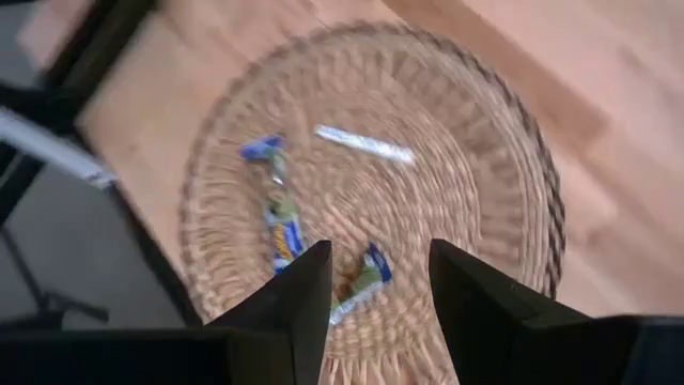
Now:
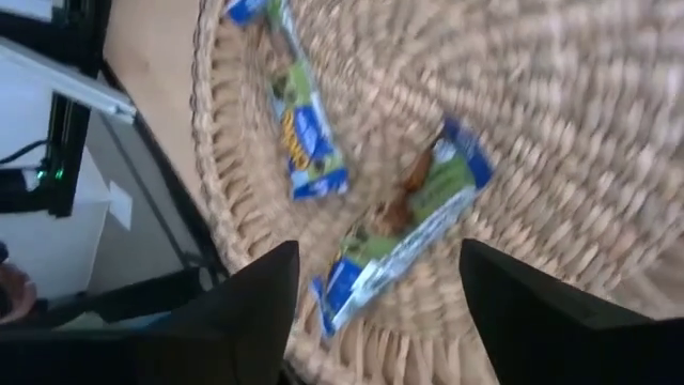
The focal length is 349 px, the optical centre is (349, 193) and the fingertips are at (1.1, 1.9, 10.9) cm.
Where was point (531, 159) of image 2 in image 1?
[408, 270]
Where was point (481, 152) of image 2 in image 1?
[387, 262]
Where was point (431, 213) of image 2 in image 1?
[359, 291]
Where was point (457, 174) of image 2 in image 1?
[374, 274]
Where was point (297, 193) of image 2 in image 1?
[278, 271]
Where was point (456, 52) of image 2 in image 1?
[377, 210]
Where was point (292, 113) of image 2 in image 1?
[282, 226]
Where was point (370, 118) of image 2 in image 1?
[328, 233]
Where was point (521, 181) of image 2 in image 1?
[403, 279]
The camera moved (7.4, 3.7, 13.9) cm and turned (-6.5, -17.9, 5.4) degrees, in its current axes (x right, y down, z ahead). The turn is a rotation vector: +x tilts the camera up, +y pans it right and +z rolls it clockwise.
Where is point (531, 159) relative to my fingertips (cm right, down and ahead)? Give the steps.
In image 1: (408, 270)
Lens distortion: small
Without the rotation = (408, 270) rotated by (6.5, 17.9, -5.4) degrees = (534, 223)
Disparity in y = 223 - 159 = 64 px
Pixels from centre = 223 - 193 = 30 px
Depth = (focal length * move down - pixels from centre * move ahead) / disparity = (349 * 3.7 - 30 * 13.9) / 64 = (1291.3 - 417) / 64 = 874.3 / 64 = 13.7 cm
Right of the camera = (x - centre x) * depth / focal length = (531 - 349) * 13.7 / 349 = 7.1 cm
Down from the camera = (y - centre y) * depth / focal length = (159 - 193) * 13.7 / 349 = -1.3 cm
From the fingertips = (right, down, depth) - fingertips = (7.1, -1.3, 13.7) - (1.1, 1.9, 10.9) = (6.0, -3.2, 2.8) cm
Between the fingers? no
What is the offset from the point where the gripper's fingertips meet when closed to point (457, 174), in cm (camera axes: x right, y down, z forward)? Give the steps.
In image 1: (374, 274)
Lens distortion: small
Without the rotation = (374, 274) rotated by (6.5, 17.9, -5.4) degrees = (495, 229)
Disparity in y = 229 - 174 = 55 px
Pixels from centre = 229 - 193 = 36 px
Depth = (focal length * move down - pixels from centre * move ahead) / disparity = (349 * 3.7 - 36 * 13.9) / 55 = (1291.3 - 500.4) / 55 = 790.9 / 55 = 14.4 cm
Right of the camera = (x - centre x) * depth / focal length = (457 - 349) * 14.4 / 349 = 4.5 cm
Down from the camera = (y - centre y) * depth / focal length = (174 - 193) * 14.4 / 349 = -0.8 cm
From the fingertips = (right, down, depth) - fingertips = (4.5, -0.8, 14.4) - (1.1, 1.9, 10.9) = (3.4, -2.7, 3.5) cm
Between the fingers? no
